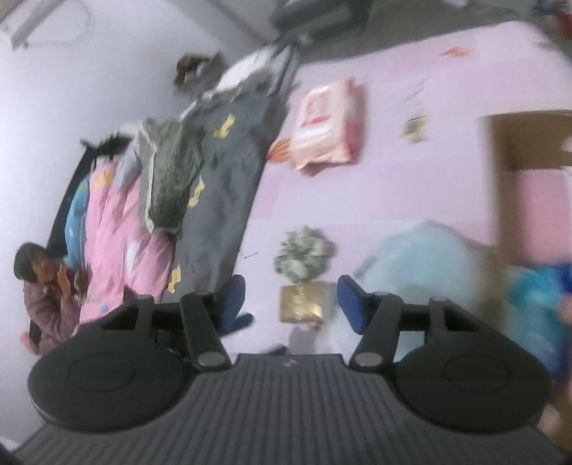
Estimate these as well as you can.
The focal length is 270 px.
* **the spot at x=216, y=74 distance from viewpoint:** 227.5 cm.
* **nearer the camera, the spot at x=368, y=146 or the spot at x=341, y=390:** The spot at x=341, y=390.
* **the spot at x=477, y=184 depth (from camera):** 28.3 cm.
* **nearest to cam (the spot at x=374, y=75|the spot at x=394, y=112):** The spot at x=394, y=112.
